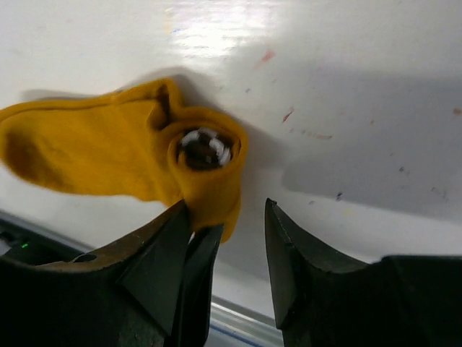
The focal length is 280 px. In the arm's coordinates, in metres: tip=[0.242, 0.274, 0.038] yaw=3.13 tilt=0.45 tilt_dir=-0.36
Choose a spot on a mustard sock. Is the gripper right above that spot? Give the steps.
Mustard sock: at (110, 144)
Going straight down, the gripper lands at: (231, 199)
Error right in the picture: about -0.093 m
Error up in the picture: about 0.003 m
Picture right, in the arm's axes = (cos(yaw), sin(yaw)) = (cos(3.13), sin(3.13)) = (-1.000, 0.012)
Picture up, in the arm's axes = (-sin(yaw), cos(yaw)) = (-0.012, -1.000)
Move = error right * picture right + error up * picture up = -0.093 * (-1.000, 0.012) + 0.003 * (-0.012, -1.000) = (0.093, -0.004) m
Goal = tip + move = (0.242, 0.274) + (0.093, -0.004) = (0.335, 0.270) m
Length of the move = sqrt(0.093^2 + (-0.004)^2) = 0.093 m
Lined up (within 0.02 m)? 0.093 >= 0.02, so no
